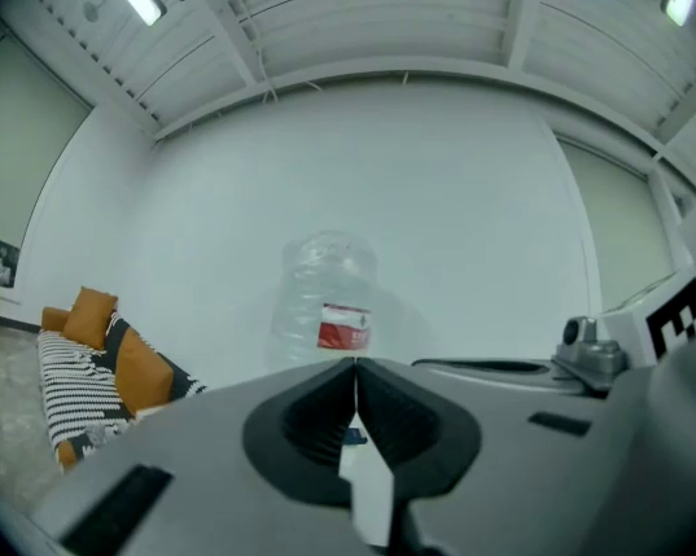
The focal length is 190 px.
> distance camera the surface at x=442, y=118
32.4 inches
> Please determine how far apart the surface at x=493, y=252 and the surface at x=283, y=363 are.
31.1 inches
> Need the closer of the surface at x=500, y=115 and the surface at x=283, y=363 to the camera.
the surface at x=283, y=363
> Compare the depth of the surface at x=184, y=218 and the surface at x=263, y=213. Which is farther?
the surface at x=184, y=218
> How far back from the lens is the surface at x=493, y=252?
24.9 inches
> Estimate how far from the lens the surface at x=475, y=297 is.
24.3 inches
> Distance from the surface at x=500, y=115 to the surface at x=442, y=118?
15.8 inches
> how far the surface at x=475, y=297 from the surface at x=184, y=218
67.4 inches
